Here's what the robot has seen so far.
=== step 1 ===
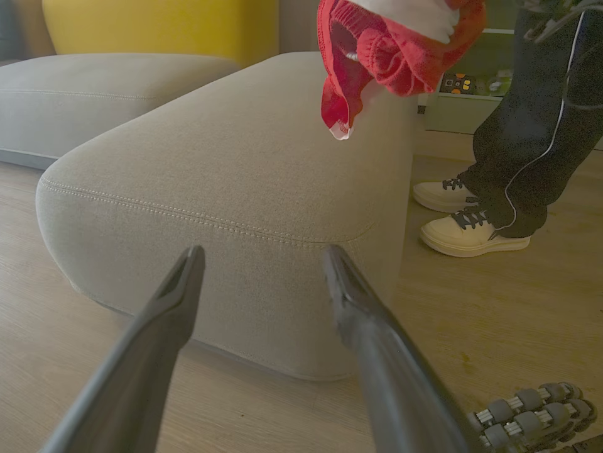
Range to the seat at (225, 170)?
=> 39.4 centimeters
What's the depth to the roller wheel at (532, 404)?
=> 34.4 centimeters
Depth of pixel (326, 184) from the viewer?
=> 38.0 centimeters
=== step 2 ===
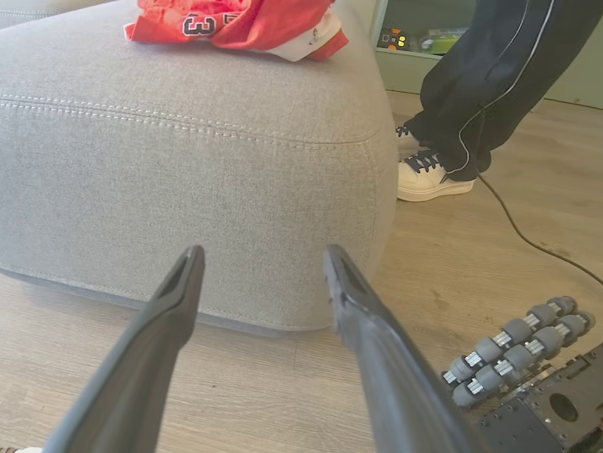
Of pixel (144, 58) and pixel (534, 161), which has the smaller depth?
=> pixel (144, 58)
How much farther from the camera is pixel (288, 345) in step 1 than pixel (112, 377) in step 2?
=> 33.8 centimeters
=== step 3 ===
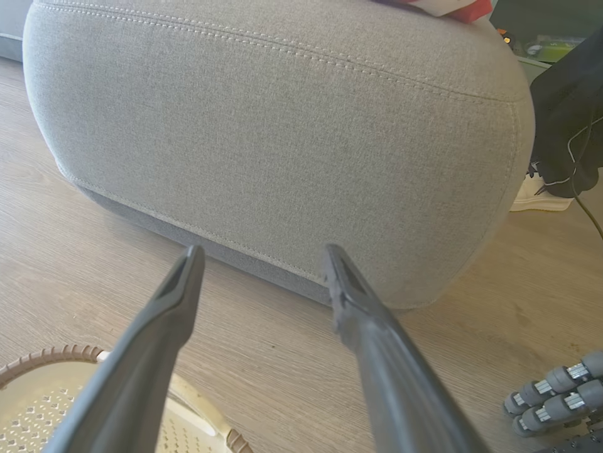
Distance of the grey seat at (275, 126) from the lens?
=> 25.9 centimeters
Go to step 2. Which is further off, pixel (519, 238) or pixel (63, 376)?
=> pixel (519, 238)
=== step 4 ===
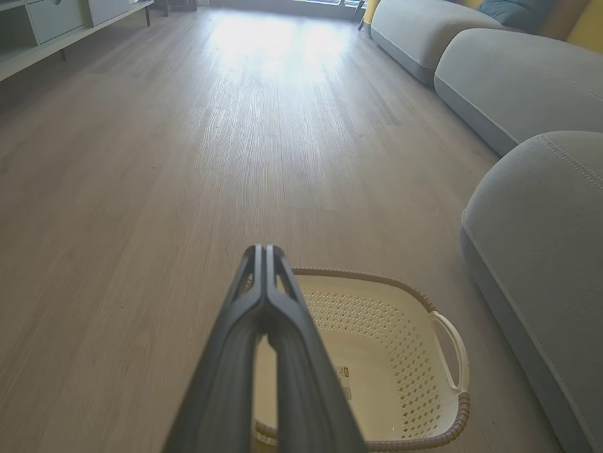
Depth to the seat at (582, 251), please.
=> 44.8 centimeters
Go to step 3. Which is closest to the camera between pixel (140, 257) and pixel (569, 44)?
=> pixel (140, 257)
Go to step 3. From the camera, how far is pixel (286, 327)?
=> 43.7 centimeters
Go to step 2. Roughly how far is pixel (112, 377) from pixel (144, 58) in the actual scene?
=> 30.1 centimeters
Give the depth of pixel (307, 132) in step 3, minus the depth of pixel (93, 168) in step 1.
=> -17.1 centimeters
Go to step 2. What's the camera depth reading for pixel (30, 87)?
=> 24.3 centimeters
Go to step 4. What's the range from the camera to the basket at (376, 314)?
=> 53.4 centimeters
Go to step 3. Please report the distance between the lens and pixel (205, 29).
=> 25.0 centimeters
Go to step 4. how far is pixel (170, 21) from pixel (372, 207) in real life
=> 231.2 centimeters
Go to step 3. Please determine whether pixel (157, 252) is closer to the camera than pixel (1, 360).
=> no
